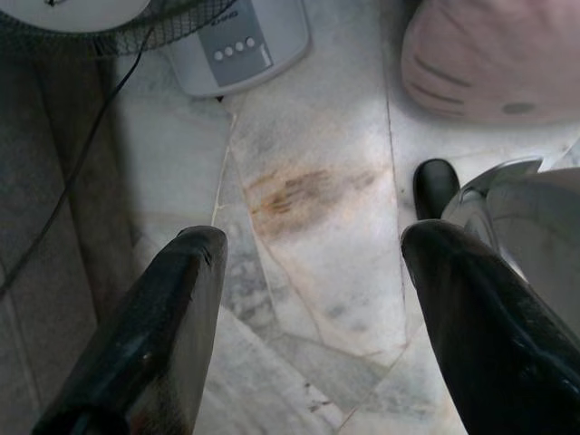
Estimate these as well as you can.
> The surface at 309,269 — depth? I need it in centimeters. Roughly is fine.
About 66 cm from the camera.
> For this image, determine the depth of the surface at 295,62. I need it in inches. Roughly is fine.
That's 24 in.
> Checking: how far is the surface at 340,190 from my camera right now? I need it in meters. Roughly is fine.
The camera is 0.63 m from the surface at 340,190.
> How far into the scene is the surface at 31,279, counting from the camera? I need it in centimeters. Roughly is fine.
Roughly 38 cm from the viewpoint.
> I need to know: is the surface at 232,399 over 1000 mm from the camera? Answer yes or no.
no
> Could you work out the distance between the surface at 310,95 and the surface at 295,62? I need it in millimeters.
Just about 57 mm.
